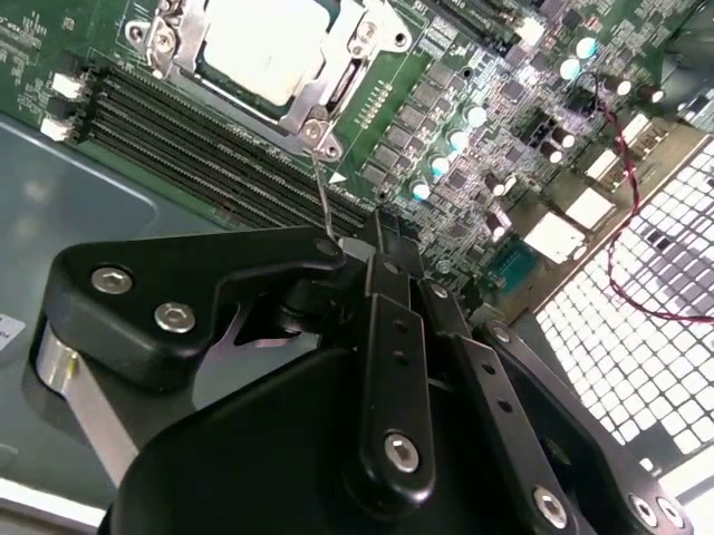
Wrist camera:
How far apart are the spot at pixel (619,134) and the spot at pixel (394,341) in real space, point to point? Measure in inches. Tell me briefly. -> Roughly 6.5 inches.
dist the spot at pixel (673,245) to the spot at pixel (579,469)? Measure in inches. Tell me briefly. -> roughly 4.4 inches
How far from the camera would you say the spot at pixel (676,105) is? Measure in inches. Tell me briefly. -> I'd say 7.3 inches.
How far from the camera would you say the spot at pixel (348,416) is? Measure in inches. Tell me briefly. -> Depth: 2.8 inches.
Estimate how far from the lens the spot at pixel (579,469) is. Measure in inches. Tell me briefly. -> The camera is 3.5 inches from the spot at pixel (579,469).
Camera-to-spot at pixel (673,245) range? Measure in inches. Tell me briefly. -> About 6.2 inches.
